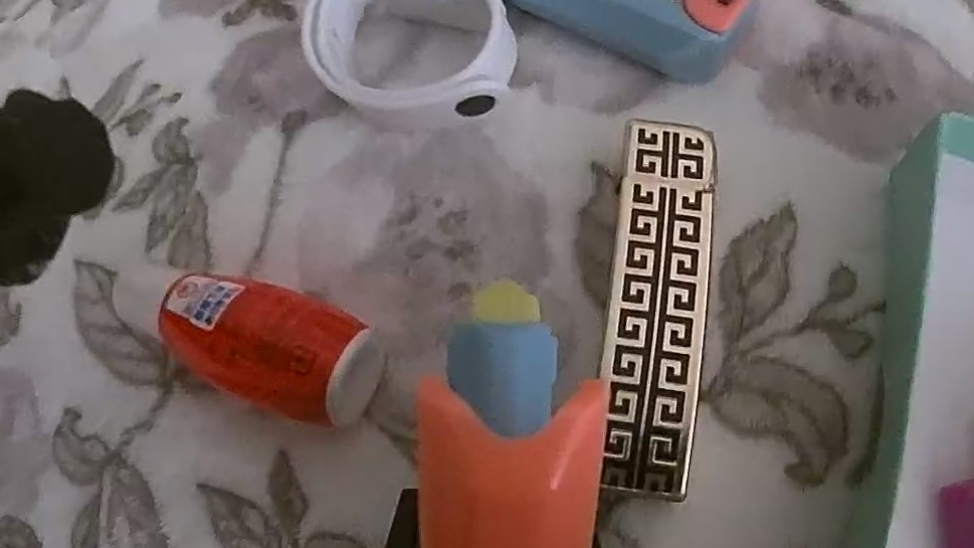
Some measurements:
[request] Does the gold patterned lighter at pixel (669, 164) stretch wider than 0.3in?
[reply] yes
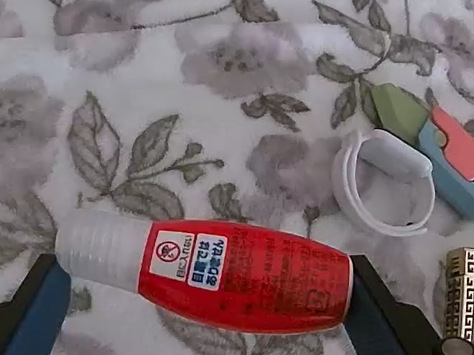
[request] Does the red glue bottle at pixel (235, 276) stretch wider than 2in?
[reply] no
